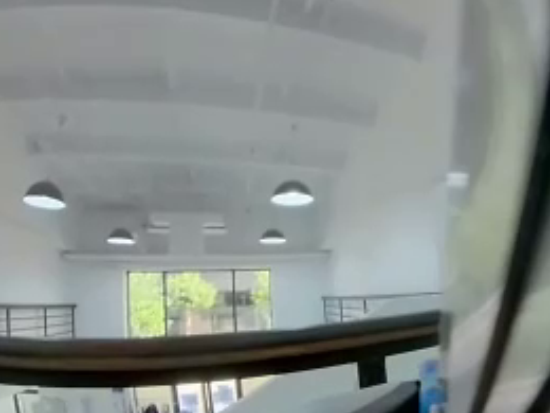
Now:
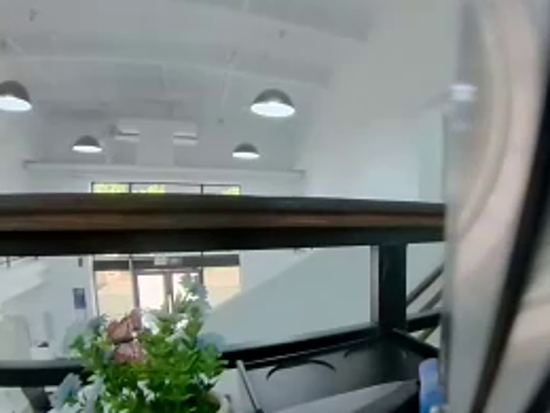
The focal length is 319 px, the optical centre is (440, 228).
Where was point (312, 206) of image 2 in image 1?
[268, 345]
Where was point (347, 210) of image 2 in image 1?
[298, 345]
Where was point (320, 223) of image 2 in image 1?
[276, 357]
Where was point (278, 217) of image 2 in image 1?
[242, 356]
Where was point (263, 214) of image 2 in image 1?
[231, 355]
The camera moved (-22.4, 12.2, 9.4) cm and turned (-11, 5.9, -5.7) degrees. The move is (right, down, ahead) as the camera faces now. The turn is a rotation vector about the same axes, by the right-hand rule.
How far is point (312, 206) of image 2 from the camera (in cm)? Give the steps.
In image 1: (268, 345)
Lens distortion: too large to triangulate
Depth: about 48.2 cm
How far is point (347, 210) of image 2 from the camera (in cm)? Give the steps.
In image 1: (298, 345)
Lens distortion: too large to triangulate
Depth: about 52.1 cm
